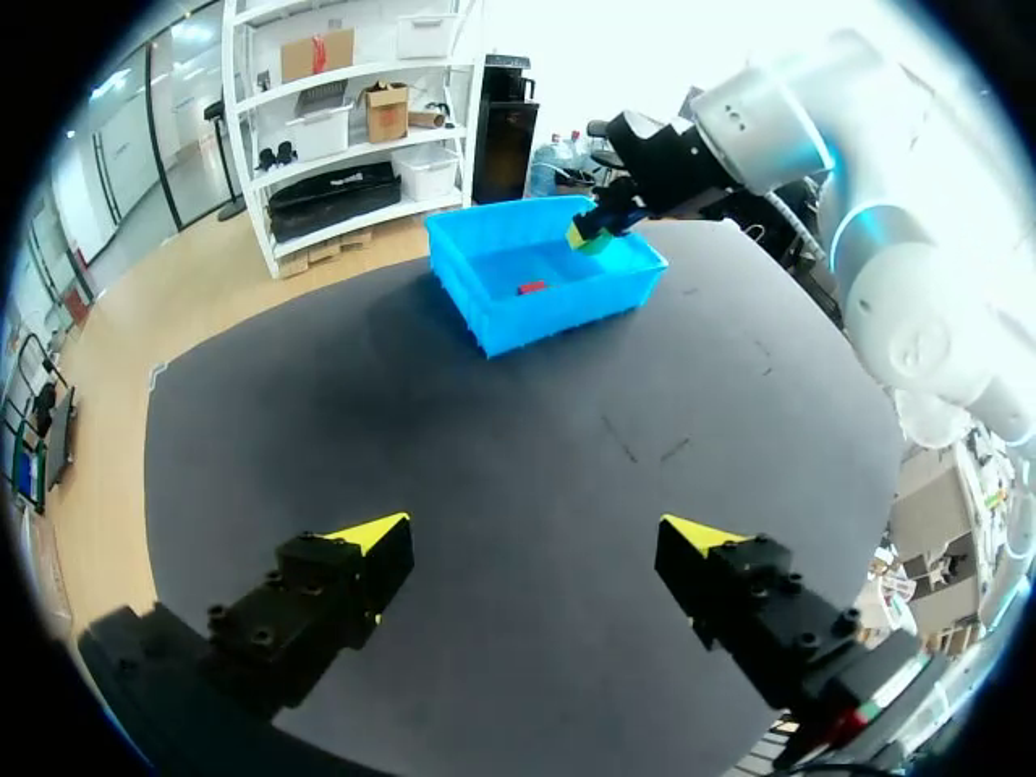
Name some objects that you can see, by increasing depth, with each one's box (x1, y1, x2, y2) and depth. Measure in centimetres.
1. blue plastic bin: [426, 196, 667, 358]; 39.0 cm
2. white metal shelf: [249, 126, 466, 191]; 114.1 cm
3. black case: [269, 162, 401, 241]; 120.8 cm
4. cardboard box: [278, 249, 309, 280]; 130.8 cm
5. white plastic bin: [392, 144, 460, 201]; 138.9 cm
6. white metal shelf: [272, 188, 463, 259]; 148.9 cm
7. plastic bottle: [555, 139, 575, 170]; 177.4 cm
8. plastic bottle: [529, 133, 568, 197]; 178.0 cm
9. plastic bottle: [568, 130, 591, 172]; 185.8 cm

